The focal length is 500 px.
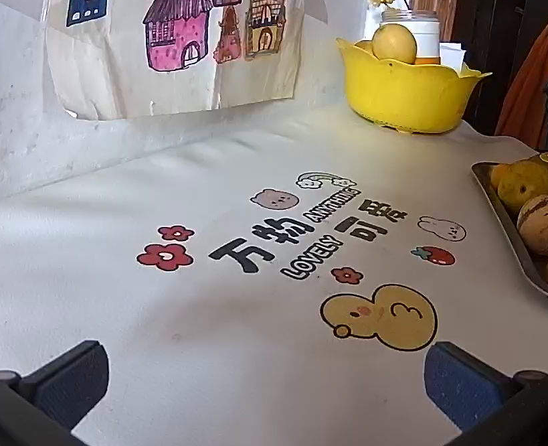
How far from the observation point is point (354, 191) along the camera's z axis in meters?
0.42

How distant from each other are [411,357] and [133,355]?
0.13 metres

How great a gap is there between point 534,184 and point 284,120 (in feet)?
1.06

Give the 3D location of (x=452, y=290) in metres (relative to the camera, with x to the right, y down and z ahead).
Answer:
(0.109, 0.041, 0.288)

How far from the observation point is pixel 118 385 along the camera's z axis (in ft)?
0.60

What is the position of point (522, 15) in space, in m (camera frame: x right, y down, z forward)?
(0.535, -0.446, 0.903)

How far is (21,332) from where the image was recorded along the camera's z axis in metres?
0.20

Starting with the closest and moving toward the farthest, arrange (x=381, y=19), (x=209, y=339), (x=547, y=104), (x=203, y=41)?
1. (x=209, y=339)
2. (x=203, y=41)
3. (x=381, y=19)
4. (x=547, y=104)

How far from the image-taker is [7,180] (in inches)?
12.40

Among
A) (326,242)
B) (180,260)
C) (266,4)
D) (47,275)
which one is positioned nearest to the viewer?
(47,275)

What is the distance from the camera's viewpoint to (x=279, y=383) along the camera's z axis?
200mm

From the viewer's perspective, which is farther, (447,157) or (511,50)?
(511,50)

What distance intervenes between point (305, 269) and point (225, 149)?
219mm

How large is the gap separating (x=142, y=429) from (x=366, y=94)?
545 millimetres

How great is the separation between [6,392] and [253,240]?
23.5 cm

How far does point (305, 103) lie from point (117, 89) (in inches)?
13.83

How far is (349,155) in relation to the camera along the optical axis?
51.4 centimetres

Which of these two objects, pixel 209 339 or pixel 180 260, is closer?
pixel 209 339

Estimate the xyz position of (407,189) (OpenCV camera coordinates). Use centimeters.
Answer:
(12.3, -3.1, 44.5)

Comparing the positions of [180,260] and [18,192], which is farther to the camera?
[18,192]

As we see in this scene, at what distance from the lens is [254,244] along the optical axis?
0.31m

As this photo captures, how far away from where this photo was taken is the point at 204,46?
17.17 inches

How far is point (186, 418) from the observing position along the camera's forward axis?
0.17m
